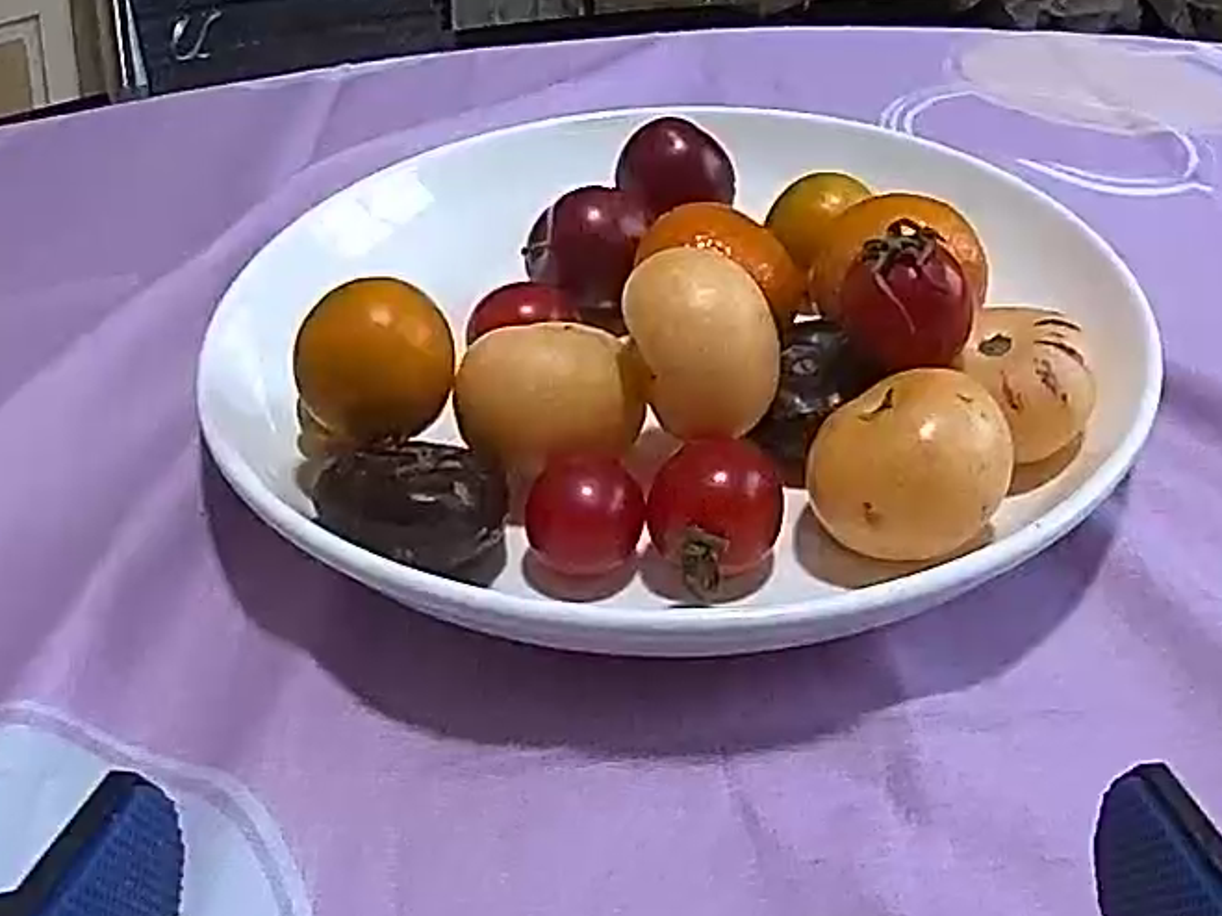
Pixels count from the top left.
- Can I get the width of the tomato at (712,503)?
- 3.1 centimeters.
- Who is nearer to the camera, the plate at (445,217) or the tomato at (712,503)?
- The tomato.
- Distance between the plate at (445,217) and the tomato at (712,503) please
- 18.1 centimeters.
